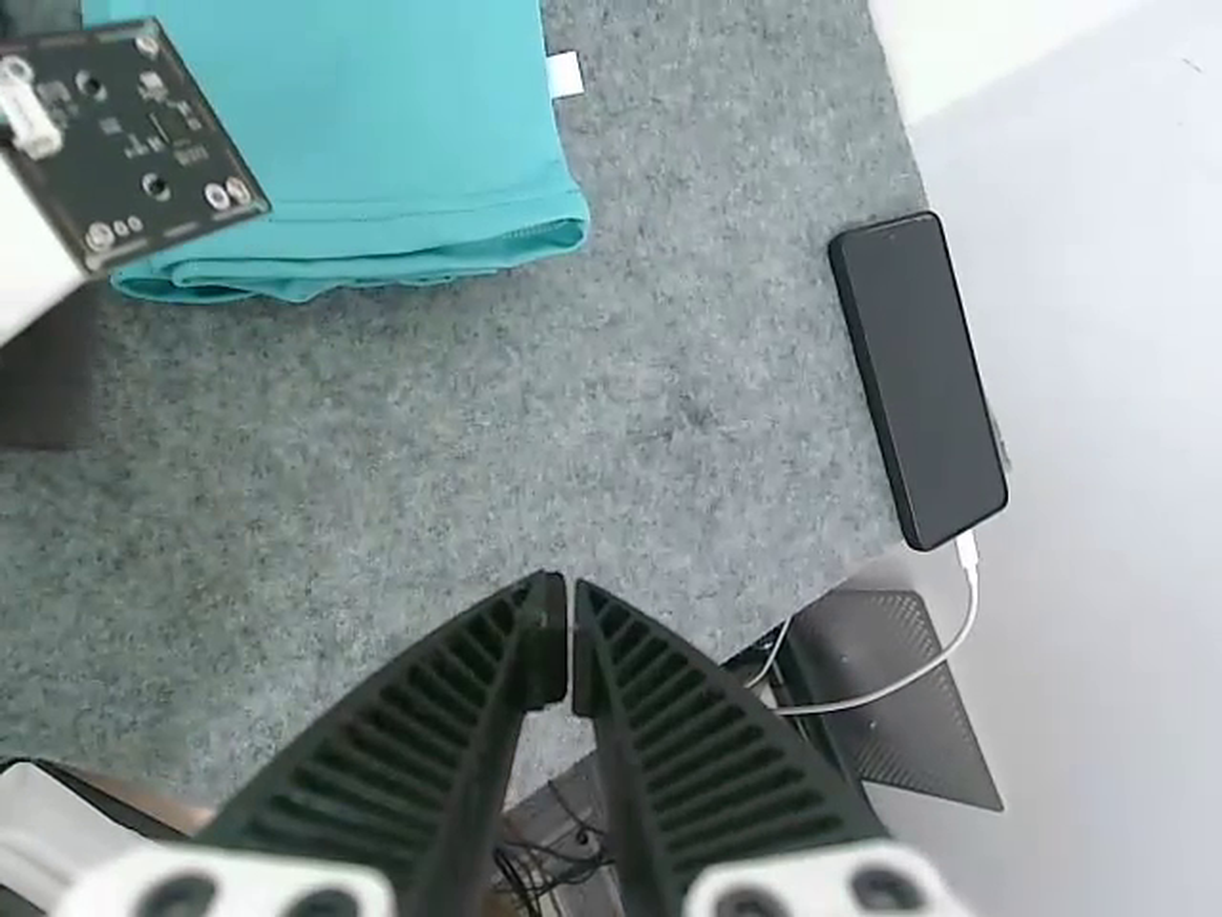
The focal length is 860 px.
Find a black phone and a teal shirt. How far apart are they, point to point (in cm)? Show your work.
Black phone: pixel (921, 379), depth ≈ 44.3 cm
Teal shirt: pixel (346, 134), depth ≈ 26.3 cm
Difference in the image plane ≈ 24.3 cm
Depth difference = 44.3 − 26.3 = 18.0 cm
Distance = √(difference in the image plane² + depth difference²) = √(24.3² + 18.0²) = 30.2 cm
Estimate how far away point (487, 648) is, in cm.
11.9
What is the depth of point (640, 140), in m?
0.365
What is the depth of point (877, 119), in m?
0.450
